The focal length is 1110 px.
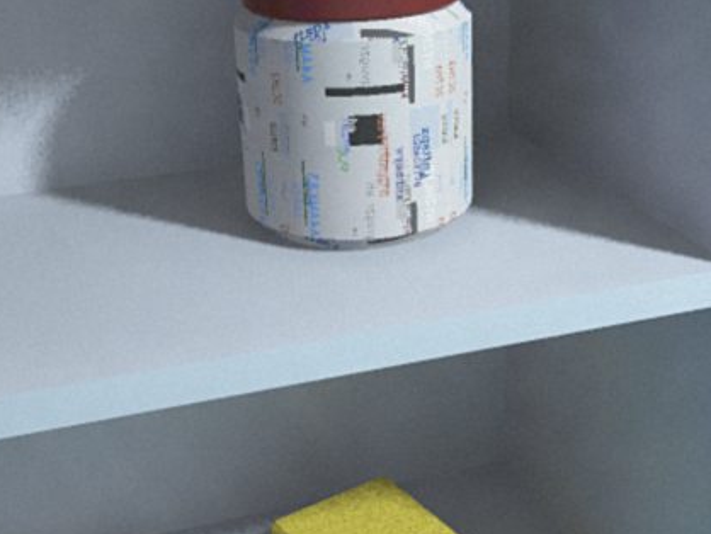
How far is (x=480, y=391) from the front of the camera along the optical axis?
1.872ft

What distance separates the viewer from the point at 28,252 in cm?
40.0

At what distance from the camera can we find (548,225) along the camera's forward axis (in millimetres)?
407

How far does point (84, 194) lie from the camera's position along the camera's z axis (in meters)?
0.456

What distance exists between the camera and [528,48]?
19.11 inches

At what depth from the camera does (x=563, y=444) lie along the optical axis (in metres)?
0.519

